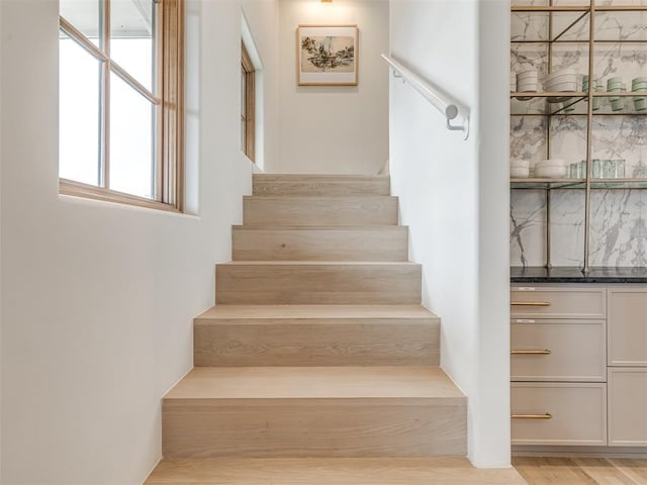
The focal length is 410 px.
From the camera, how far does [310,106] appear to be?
182 inches

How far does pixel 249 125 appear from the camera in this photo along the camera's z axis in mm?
3744

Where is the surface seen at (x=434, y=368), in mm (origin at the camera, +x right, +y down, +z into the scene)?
(430, 489, 1587)

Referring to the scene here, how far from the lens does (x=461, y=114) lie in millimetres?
1350

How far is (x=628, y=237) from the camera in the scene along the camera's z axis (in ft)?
8.12

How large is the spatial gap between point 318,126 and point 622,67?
285cm

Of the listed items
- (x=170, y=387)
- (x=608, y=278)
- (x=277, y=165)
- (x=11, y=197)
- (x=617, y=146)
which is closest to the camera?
(x=11, y=197)

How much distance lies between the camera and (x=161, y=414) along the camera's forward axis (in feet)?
4.24

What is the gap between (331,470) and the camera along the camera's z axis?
1.22 metres

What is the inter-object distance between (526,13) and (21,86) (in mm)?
2706

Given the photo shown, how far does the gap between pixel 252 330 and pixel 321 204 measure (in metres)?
1.17

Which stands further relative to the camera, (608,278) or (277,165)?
(277,165)

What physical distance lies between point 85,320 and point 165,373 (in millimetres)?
505

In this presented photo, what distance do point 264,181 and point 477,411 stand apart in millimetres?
2223

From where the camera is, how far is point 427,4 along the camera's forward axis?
6.16 feet

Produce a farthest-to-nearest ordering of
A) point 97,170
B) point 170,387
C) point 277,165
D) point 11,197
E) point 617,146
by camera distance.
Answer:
1. point 277,165
2. point 617,146
3. point 170,387
4. point 97,170
5. point 11,197

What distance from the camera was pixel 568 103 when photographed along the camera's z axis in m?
2.35

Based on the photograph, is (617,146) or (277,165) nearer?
(617,146)

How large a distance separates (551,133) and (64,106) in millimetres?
2533

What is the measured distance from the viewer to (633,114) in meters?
2.45

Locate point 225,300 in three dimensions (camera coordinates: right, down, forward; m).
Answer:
(-0.47, 0.28, 1.97)

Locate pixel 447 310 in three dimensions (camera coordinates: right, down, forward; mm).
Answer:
(464, 255, 1530)

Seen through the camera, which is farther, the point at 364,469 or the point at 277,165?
the point at 277,165
